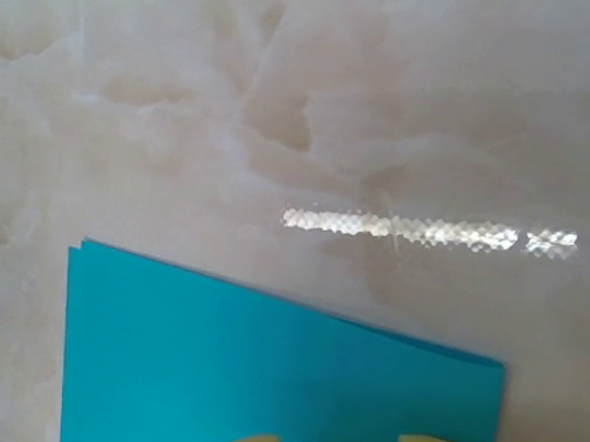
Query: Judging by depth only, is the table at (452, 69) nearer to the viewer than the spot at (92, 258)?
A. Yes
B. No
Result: A.
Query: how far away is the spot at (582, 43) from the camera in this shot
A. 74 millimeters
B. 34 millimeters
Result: A.
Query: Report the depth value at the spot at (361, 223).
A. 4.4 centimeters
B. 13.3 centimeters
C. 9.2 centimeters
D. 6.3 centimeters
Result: C.
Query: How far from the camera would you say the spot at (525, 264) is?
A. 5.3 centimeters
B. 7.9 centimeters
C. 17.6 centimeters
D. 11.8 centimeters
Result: B.
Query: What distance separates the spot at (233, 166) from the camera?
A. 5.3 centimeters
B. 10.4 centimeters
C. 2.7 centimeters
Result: B.
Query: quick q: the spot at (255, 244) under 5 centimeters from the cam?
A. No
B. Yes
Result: A.
